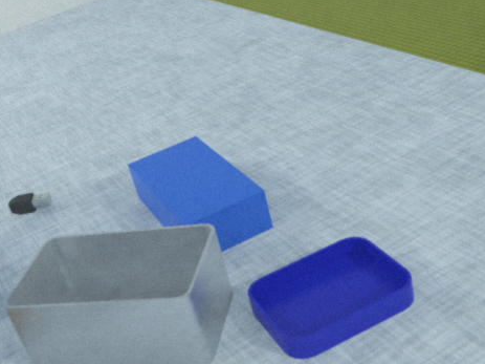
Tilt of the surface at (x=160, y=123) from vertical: 90°
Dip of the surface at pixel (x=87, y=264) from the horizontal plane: 90°
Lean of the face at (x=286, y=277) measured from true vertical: 1°
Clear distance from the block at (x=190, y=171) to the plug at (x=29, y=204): 68 mm
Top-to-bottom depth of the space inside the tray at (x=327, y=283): 11 mm
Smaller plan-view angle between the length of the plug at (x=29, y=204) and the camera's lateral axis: 1°
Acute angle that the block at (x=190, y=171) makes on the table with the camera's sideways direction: 63°
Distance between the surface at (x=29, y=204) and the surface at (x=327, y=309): 257 mm
